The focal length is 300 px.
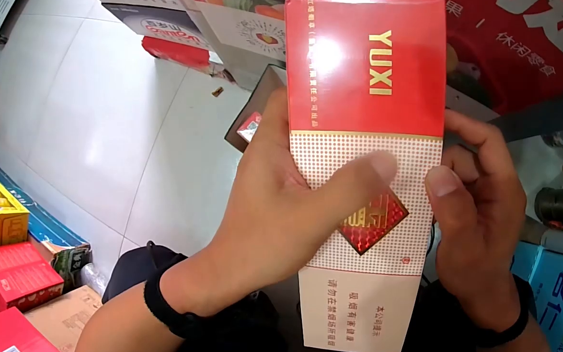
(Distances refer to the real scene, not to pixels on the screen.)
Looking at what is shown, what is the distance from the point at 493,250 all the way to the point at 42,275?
850 mm

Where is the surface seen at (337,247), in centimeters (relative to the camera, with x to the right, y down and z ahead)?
(3.6, 4.7, 18.6)

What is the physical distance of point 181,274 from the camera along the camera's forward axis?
187 millimetres

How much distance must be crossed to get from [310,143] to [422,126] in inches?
2.52

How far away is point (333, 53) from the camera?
14.6 cm

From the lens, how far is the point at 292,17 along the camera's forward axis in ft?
0.479

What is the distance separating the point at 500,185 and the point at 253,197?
0.148 metres

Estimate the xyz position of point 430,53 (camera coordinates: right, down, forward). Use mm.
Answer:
(75, -65, 129)

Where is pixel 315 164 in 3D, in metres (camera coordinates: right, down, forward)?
(0.020, -0.007, 0.170)

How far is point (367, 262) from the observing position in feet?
0.600

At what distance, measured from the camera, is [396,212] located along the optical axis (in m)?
0.163

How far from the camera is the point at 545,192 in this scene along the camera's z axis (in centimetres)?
60.4

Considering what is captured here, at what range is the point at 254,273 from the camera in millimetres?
166

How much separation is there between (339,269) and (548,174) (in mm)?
939

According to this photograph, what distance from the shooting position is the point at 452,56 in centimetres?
23.2

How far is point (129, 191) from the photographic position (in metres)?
0.759

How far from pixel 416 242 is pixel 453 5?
178 mm
